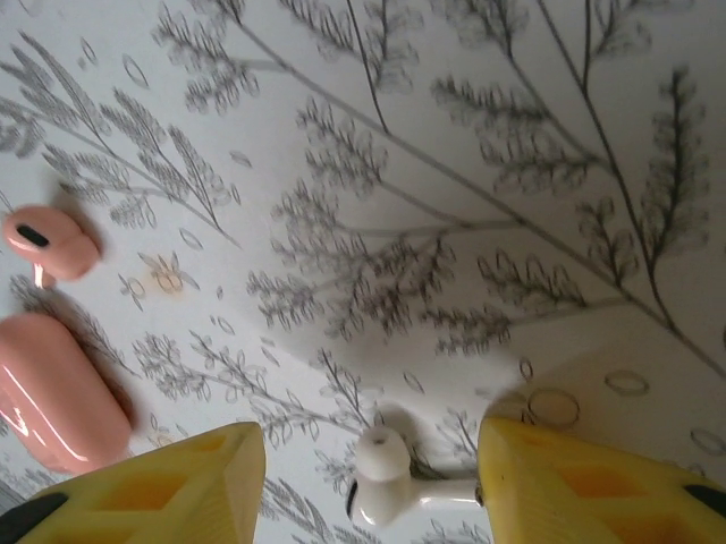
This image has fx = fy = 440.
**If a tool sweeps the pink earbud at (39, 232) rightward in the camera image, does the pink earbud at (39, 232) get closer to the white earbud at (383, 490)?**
yes

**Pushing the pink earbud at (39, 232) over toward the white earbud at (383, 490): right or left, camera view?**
right

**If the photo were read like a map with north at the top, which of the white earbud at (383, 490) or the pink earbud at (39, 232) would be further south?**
the white earbud

